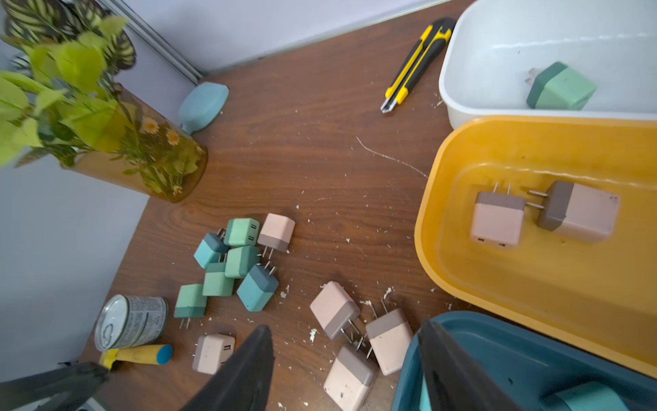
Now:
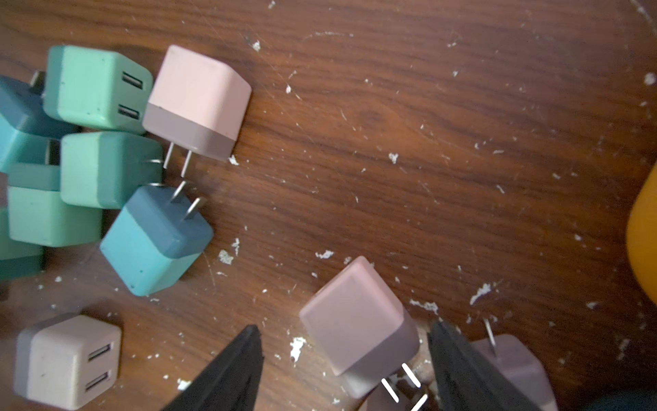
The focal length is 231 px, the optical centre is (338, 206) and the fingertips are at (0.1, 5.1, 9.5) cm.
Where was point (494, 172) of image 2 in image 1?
[385, 240]
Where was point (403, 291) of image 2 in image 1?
[356, 297]
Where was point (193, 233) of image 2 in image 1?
[271, 281]
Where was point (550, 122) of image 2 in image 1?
[402, 217]
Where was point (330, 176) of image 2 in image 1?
[325, 251]
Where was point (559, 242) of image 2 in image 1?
[415, 264]
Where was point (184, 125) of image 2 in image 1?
[271, 239]
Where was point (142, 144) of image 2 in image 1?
[255, 249]
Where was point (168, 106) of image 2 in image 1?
[266, 233]
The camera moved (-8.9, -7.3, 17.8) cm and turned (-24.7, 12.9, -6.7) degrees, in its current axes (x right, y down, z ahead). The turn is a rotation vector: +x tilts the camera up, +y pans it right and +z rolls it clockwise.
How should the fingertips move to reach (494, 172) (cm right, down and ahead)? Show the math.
Match in image 1: (385, 240)
Lens distortion: small
Corrected for the turn = (385, 240) rotated by (24.7, -12.9, 6.7) degrees = (334, 141)
Disparity in x = 334 - 494 = -160 px
Pixels from centre = 334 - 338 = -4 px
Depth = (focal length × move right - pixels from centre × move ahead) / disparity = (231 × (-8.9) - (-4) × 17.8) / (-160) = (-2055.9 - (-71.2)) / (-160) = -1984.7 / (-160) = 12.4 cm
Right of the camera = (x - centre x) × depth / focal length = (494 - 338) × 12.4 / 231 = 8.4 cm
Down from the camera = (y - centre y) × depth / focal length = (172 - 206) × 12.4 / 231 = -1.8 cm
Offset = (right, down, depth) - fingertips = (8.4, -1.8, 12.4) - (0.1, 5.1, 9.5) = (8.3, -6.9, 2.9) cm
Between the fingers? no
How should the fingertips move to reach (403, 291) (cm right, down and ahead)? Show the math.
Match in image 1: (356, 297)
Lens distortion: small
Corrected for the turn = (356, 297) rotated by (24.7, -12.9, 6.7) degrees = (299, 192)
Disparity in x = 299 - 403 = -104 px
Pixels from centre = 299 - 338 = -39 px
Depth = (focal length × move right - pixels from centre × move ahead) / disparity = (231 × (-8.9) - (-39) × 17.8) / (-104) = (-2055.9 - (-694.2)) / (-104) = -1361.7 / (-104) = 13.1 cm
Right of the camera ≈ 3.7 cm
Down from the camera ≈ 4.5 cm
Offset = (right, down, depth) - fingertips = (3.7, 4.5, 13.1) - (0.1, 5.1, 9.5) = (3.6, -0.6, 3.6) cm
Between the fingers? no
